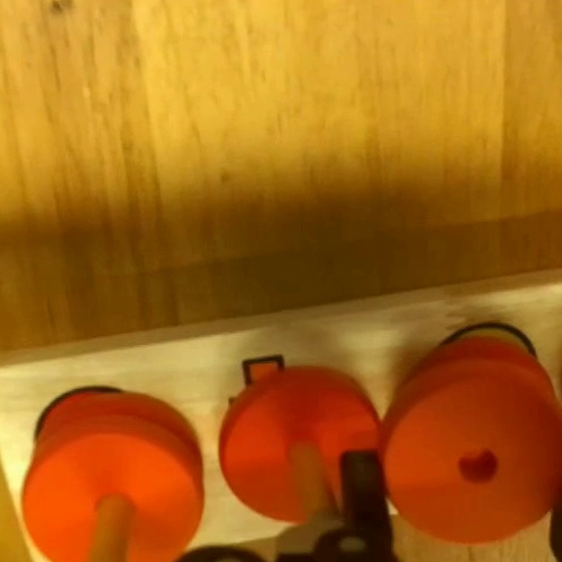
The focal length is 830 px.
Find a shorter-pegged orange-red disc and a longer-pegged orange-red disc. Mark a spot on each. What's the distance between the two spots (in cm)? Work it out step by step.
Shorter-pegged orange-red disc: at (301, 406), depth ≈ 17.4 cm
Longer-pegged orange-red disc: at (115, 448), depth ≈ 16.2 cm
Difference across the image ≈ 3.7 cm
Depth difference = 17.4 − 16.2 = 1.2 cm
Straight-line distance = √(difference across the image² + depth difference²) = √(3.7² + 1.2²) = 3.9 cm
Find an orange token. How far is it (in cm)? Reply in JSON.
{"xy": [477, 431], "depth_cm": 15.8}
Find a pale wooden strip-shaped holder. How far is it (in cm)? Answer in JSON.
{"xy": [366, 338], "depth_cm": 18.1}
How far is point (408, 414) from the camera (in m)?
0.158
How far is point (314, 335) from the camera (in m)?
0.179
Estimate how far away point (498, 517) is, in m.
0.162
